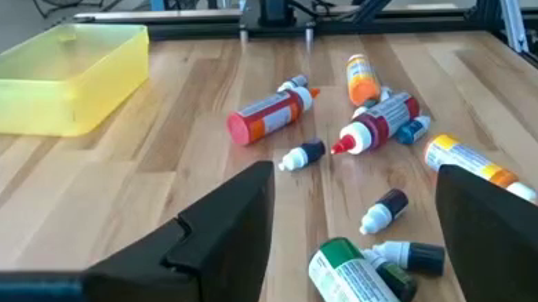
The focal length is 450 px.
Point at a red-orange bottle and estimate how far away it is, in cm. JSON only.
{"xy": [275, 111], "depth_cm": 46.1}
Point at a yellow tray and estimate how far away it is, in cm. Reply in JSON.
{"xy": [51, 86], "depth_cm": 43.0}
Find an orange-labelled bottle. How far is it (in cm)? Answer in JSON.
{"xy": [364, 86], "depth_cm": 51.5}
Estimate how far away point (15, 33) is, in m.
3.296
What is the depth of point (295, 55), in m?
0.676
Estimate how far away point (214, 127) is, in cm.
48.7
